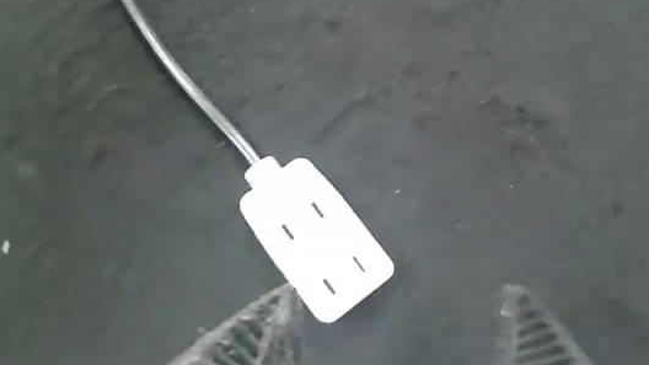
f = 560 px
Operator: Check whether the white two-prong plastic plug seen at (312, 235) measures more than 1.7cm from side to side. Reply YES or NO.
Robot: YES.
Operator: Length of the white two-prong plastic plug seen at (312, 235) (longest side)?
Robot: ~5.8cm.
